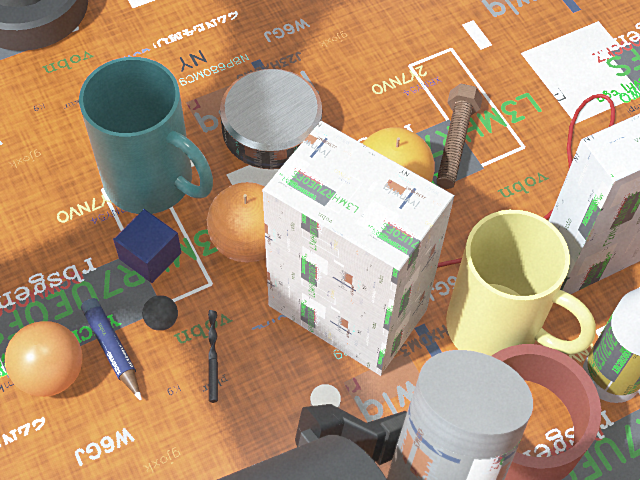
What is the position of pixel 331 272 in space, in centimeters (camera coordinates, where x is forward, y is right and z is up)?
(70.5, 0.8, -2.2)

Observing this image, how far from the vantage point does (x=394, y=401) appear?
2.564 feet

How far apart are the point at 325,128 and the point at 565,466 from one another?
0.924 ft

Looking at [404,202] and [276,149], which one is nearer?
[404,202]

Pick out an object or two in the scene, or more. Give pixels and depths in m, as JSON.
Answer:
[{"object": "mug", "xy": [148, 154], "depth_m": 0.788}]

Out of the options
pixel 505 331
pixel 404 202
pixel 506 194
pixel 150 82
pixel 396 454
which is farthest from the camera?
pixel 506 194

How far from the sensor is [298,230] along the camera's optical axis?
0.687 m

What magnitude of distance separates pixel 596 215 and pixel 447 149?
189 millimetres

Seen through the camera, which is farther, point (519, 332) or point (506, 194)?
point (506, 194)

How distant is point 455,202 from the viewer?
2.853 ft

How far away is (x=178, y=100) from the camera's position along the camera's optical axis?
781 millimetres

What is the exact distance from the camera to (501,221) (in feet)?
2.440

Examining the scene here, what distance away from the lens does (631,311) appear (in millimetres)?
695

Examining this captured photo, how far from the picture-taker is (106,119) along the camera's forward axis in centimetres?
84.1

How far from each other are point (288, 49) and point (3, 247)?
0.306 meters

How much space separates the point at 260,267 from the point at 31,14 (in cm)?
31.0

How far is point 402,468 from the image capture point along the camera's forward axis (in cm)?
48.1

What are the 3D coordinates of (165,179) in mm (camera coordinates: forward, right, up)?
(826, -121, 48)
